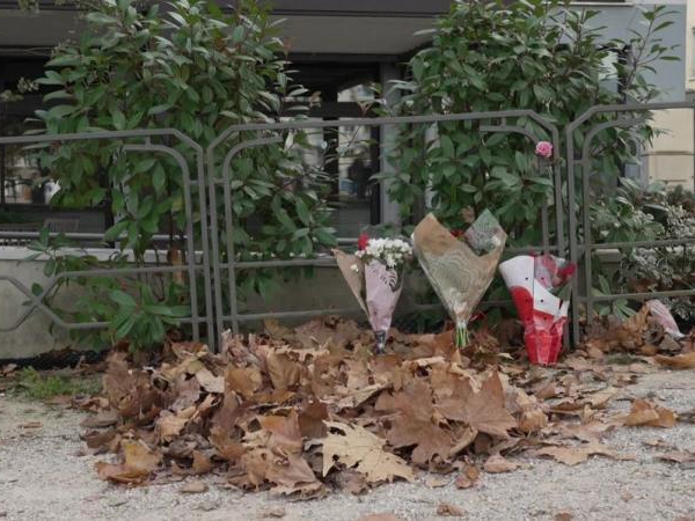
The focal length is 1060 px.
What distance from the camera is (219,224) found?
6590 mm

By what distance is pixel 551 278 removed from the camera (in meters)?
6.34

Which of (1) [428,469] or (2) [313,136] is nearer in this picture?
(1) [428,469]

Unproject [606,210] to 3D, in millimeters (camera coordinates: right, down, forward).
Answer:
(1691, -329, 6954)

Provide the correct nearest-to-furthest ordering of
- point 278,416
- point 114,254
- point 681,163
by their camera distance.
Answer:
point 278,416
point 114,254
point 681,163

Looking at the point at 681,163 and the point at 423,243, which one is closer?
the point at 423,243

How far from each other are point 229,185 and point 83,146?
950mm

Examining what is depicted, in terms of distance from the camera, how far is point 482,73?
688 cm

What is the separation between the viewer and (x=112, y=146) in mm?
6514

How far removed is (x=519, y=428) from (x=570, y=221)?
2446 mm

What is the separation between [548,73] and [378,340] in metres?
2.12

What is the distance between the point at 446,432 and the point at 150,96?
10.7ft

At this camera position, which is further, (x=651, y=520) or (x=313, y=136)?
(x=313, y=136)

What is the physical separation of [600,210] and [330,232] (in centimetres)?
177

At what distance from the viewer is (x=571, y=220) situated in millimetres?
6674

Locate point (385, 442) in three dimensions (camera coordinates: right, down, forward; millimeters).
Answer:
(154, 747, 4349)

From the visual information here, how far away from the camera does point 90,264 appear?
680 centimetres

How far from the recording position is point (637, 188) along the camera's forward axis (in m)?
7.42

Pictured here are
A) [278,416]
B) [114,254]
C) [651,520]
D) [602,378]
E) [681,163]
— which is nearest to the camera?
[651,520]

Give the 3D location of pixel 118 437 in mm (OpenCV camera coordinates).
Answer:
(-1042, 805, 4830)

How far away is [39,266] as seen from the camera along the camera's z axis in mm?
6903

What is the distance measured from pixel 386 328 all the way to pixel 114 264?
6.07 ft

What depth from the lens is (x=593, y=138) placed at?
6.97 metres
